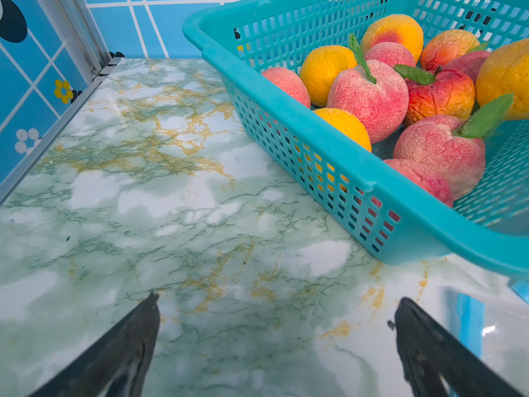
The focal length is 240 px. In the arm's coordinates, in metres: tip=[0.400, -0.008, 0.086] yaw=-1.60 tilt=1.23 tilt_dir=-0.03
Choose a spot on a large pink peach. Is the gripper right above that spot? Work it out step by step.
Large pink peach: pixel (429, 145)
Spot straight below the gripper: (271, 350)
Error right in the picture ≈ 0.118 m
Error up in the picture ≈ 0.110 m
Picture right, in the arm's axes = (cos(yaw), sin(yaw)) = (cos(-1.60), sin(-1.60)) = (-0.029, -1.000)
Picture up, in the arm's axes = (-sin(yaw), cos(yaw)) = (1.000, -0.029)
Move = error right * picture right + error up * picture up = 0.118 * (-0.029, -1.000) + 0.110 * (1.000, -0.029) = (0.107, -0.121) m
Goal = tip + move = (0.400, -0.008) + (0.107, -0.121) = (0.507, -0.129) m
Length of the move = sqrt(0.107^2 + (-0.121)^2) = 0.162 m
Lined up (within 0.02 m)? 0.162 >= 0.02, so no
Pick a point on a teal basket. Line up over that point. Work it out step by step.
Teal basket: pixel (523, 227)
Spot straight below the gripper: (271, 350)
Error right in the picture ≈ 0.100 m
Error up in the picture ≈ 0.023 m
Picture right, in the arm's axes = (cos(yaw), sin(yaw)) = (cos(-1.60), sin(-1.60)) = (-0.029, -1.000)
Picture up, in the arm's axes = (-sin(yaw), cos(yaw)) = (1.000, -0.029)
Move = error right * picture right + error up * picture up = 0.100 * (-0.029, -1.000) + 0.023 * (1.000, -0.029) = (0.020, -0.101) m
Goal = tip + move = (0.400, -0.008) + (0.020, -0.101) = (0.420, -0.109) m
Length of the move = sqrt(0.020^2 + (-0.101)^2) = 0.103 m
Lined up already (within 0.02 m)? 0.103 >= 0.02, so no
